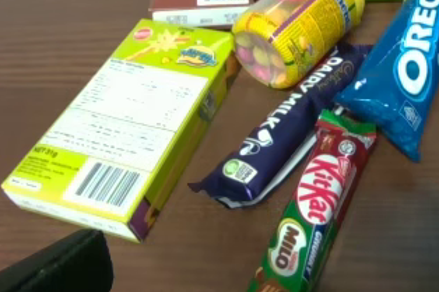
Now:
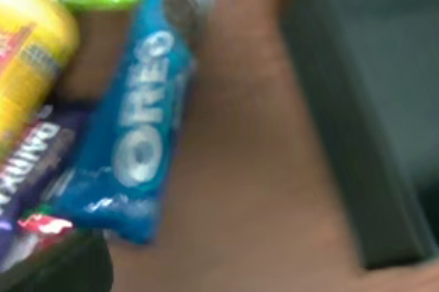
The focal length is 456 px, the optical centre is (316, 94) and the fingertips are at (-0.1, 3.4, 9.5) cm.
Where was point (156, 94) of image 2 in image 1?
[425, 32]
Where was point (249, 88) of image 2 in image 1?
out of view
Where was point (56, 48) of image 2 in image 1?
[350, 1]
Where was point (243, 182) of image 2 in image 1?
out of view
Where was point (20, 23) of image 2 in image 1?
out of view
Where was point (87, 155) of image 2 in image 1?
[368, 63]
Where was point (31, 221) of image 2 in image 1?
[320, 123]
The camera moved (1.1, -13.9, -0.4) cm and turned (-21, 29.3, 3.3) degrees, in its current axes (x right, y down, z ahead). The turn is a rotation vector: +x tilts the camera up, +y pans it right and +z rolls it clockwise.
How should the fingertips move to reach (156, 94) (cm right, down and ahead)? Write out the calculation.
Match in image 1: (425, 32)
Lens distortion: small
Without the rotation = (425, 32) rotated by (21, -29.3, -3.3) degrees = (172, -162)
Disparity in y = -162 − 94 = -256 px
Pixels from centre = -162 − 94 = -256 px
Depth = (focal length × move down − pixels from centre × move ahead) ÷ disparity = (456 × (-13.9) − (-256) × (-0.4)) ÷ (-256) = (-6338.4 − 102.4) ÷ (-256) = -6440.8 ÷ (-256) = 25.2 cm
Right of the camera = (x − centre x) × depth ÷ focal length = (156 − 316) × 25.2 ÷ 456 = -8.8 cm
Down from the camera = (y − centre y) × depth ÷ focal length = (94 − 94) × 25.2 ÷ 456 = 0.0 cm
From the fingertips = (right, down, depth) − fingertips = (-8.8, 0.0, 25.2) − (-0.1, 3.4, 9.5) = (-8.7, -3.4, 15.7) cm
Is that point where the fingertips would close? no
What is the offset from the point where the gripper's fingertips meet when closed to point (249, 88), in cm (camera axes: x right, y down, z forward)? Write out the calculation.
Match in image 1: out of view, so can't triangulate
Depth by eye ≈ 31.5 cm
Right of the camera = (x − centre x) × depth ÷ focal length = (249 − 316) × 31.5 ÷ 456 = -4.6 cm
Down from the camera = (y − centre y) × depth ÷ focal length = (88 − 94) × 31.5 ÷ 456 = -0.4 cm
From the fingertips = (right, down, depth) − fingertips = (-4.6, -0.4, 31.5) − (-0.1, 3.4, 9.5) = (-4.5, -3.8, 22.0) cm
Is that point where the fingertips would close? no
